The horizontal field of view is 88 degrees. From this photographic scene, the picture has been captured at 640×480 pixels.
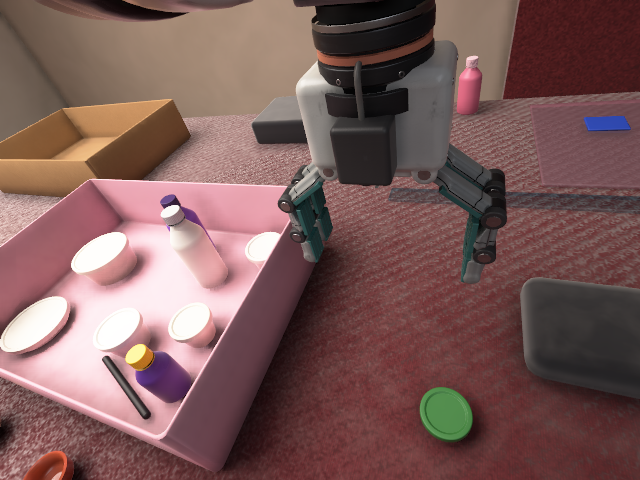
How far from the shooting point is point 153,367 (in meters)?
0.410

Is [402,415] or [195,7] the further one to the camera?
[402,415]

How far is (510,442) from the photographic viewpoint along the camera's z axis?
13.71 inches

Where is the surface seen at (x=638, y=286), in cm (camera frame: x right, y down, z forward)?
(42.3, 6.2, 44.0)

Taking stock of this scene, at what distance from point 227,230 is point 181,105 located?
1.385 metres

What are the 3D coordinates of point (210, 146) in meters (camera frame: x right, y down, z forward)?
(-0.345, -0.295, 1.044)

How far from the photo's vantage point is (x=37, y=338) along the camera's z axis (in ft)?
1.859

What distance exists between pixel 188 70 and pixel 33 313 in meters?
1.373

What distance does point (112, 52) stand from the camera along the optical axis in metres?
1.670

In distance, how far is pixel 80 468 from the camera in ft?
1.378

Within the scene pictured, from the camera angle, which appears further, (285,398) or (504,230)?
(504,230)

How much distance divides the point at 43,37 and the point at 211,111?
0.981 metres

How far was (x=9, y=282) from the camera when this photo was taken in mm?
618

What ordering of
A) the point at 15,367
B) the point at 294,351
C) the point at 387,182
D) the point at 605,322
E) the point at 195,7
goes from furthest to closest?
the point at 15,367 → the point at 294,351 → the point at 605,322 → the point at 387,182 → the point at 195,7

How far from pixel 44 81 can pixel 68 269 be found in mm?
1896

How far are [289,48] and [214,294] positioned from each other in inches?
46.56

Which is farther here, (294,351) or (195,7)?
(294,351)

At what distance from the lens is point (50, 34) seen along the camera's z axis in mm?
1720

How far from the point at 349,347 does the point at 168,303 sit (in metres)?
0.336

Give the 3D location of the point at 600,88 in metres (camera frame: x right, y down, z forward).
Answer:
(0.892, -0.482, 1.054)

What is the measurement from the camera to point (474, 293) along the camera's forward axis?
482 mm

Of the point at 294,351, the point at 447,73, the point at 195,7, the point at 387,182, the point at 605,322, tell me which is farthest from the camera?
the point at 294,351

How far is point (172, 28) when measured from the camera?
1.472m
